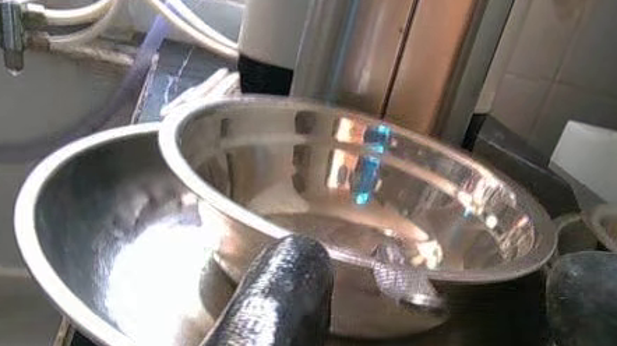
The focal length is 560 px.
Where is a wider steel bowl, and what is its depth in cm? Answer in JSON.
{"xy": [420, 226], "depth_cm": 25.5}
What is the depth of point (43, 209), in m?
0.162
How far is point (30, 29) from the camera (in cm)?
34.4
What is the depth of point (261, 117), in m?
0.234
